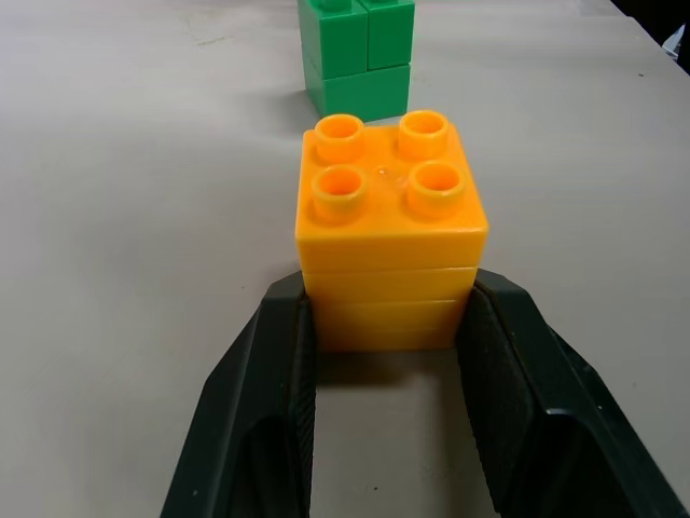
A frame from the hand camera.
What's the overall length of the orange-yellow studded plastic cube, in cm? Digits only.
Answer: 4.9
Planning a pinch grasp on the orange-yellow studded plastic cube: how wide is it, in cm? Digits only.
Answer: 3.3
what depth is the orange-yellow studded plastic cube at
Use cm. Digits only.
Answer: 7.3
